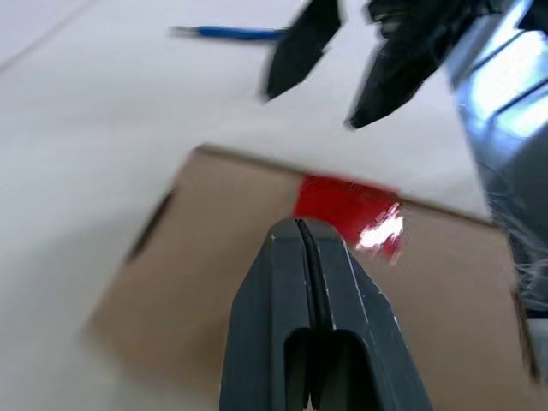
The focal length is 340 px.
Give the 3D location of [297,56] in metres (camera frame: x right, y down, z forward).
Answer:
(0.013, -0.081, 0.180)

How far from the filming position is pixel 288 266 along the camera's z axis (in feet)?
0.215

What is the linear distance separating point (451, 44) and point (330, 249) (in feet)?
0.379

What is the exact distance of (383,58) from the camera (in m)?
0.138

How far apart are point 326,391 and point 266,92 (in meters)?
0.150

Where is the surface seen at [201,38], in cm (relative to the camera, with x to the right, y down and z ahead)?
(-7.7, -18.0, 35.7)

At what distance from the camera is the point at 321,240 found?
2.86 inches

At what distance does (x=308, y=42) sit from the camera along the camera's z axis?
18.2cm

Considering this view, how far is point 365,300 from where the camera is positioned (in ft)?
0.202

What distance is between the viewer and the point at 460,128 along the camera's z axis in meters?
0.310

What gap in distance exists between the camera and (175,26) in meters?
0.368

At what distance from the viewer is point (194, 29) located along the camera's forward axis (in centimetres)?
36.7

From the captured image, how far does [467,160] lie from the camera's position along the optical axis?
0.289 meters

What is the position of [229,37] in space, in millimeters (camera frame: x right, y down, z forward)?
(-47, -183, 361)

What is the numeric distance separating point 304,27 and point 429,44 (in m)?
0.073
